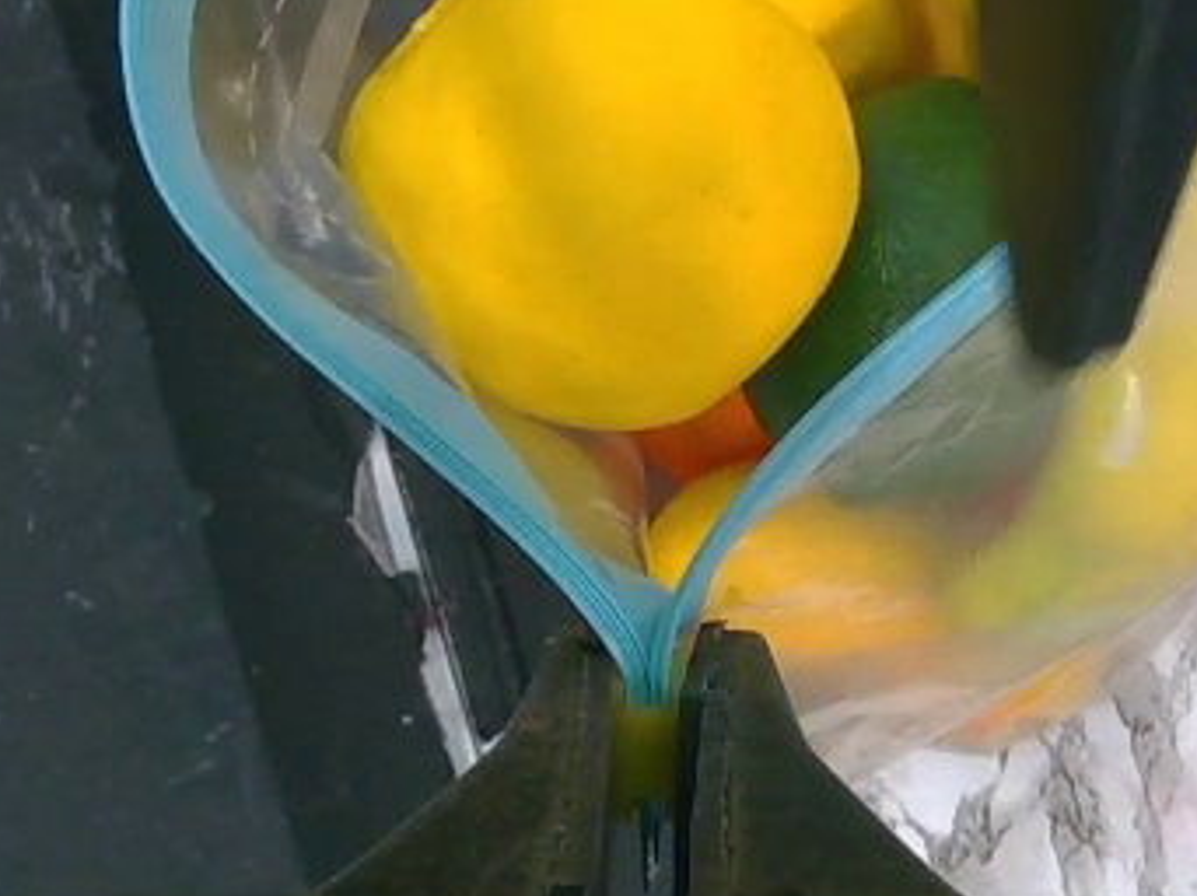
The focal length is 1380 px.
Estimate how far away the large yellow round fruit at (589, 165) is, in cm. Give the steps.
True size ~ 6.8 cm
Edge pixels: (419, 24), (790, 333)
Size in the image = sqrt((790 - 419)**2 + (333 - 24)**2) = 483 px
Depth = focal length * true size / size in the image = 1380 * 6.8 / 483 = 19.4 cm
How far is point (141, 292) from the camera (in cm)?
40.1
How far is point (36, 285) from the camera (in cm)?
40.7
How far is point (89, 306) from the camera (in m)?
0.404
